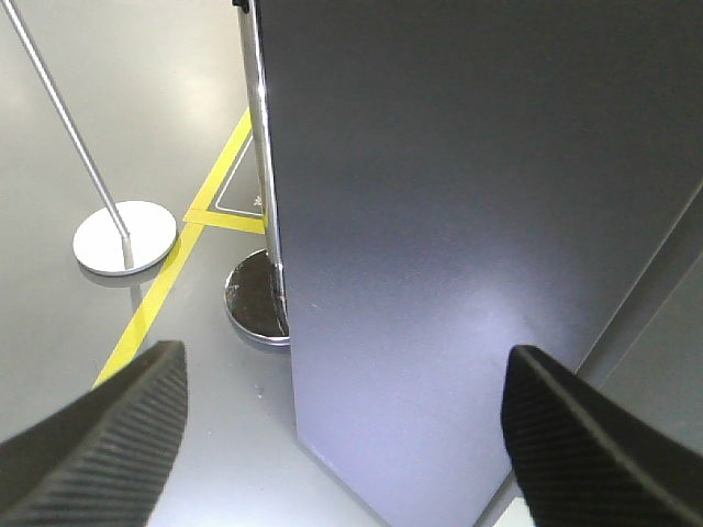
What depth does the camera see point (347,500) at? Use inches. A rough figure will do. Format: JSON
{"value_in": 42}

What depth does the camera see point (307,298) at? Use inches. A rough figure will do. Format: JSON
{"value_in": 25}

What depth does the camera see point (293,507) at? Use inches. A rough figure will do. Format: JSON
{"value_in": 42}

What depth does the camera see point (360,262) at? Use inches. A rough figure will do. Format: JSON
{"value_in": 21}

